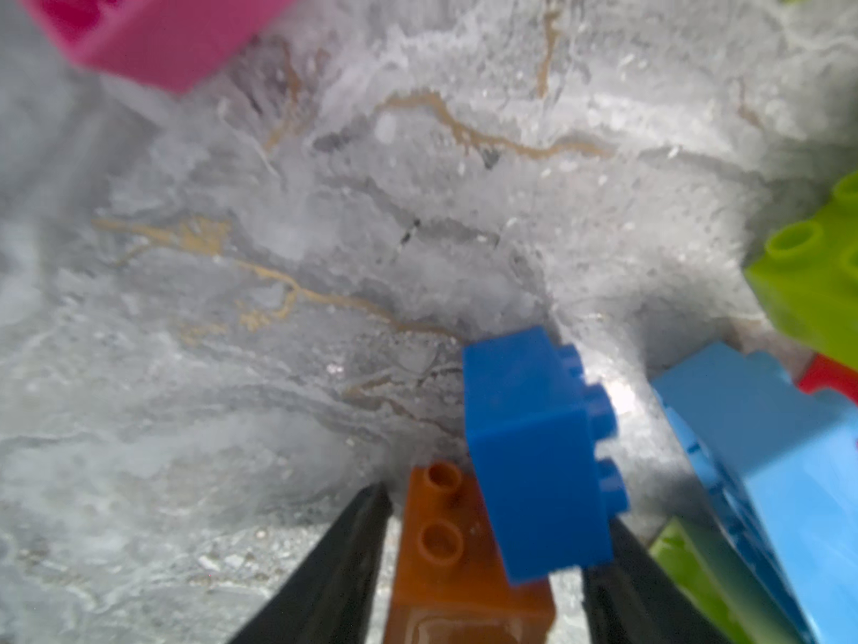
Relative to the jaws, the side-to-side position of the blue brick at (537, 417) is 0.4 inches to the right.
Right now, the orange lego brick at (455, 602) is 1.2 inches from the gripper tips.
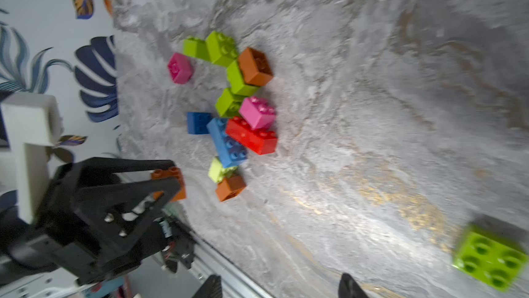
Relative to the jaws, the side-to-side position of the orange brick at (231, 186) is 2.8 inches to the left.
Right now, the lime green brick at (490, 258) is 6.4 inches from the gripper tips.
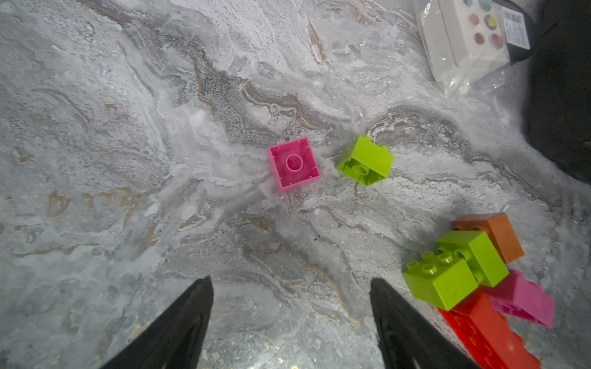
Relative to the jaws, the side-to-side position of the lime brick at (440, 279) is 4.0 inches to the right.
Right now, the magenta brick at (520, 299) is 6.9 inches from the gripper tips.
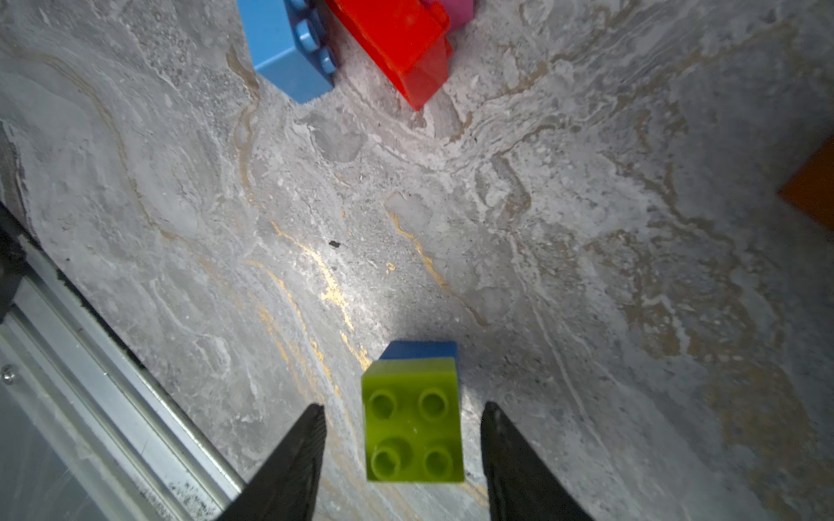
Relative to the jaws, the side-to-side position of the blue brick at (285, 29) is 1.8 inches to the left.
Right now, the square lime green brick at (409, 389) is 0.5 inches from the gripper tips.
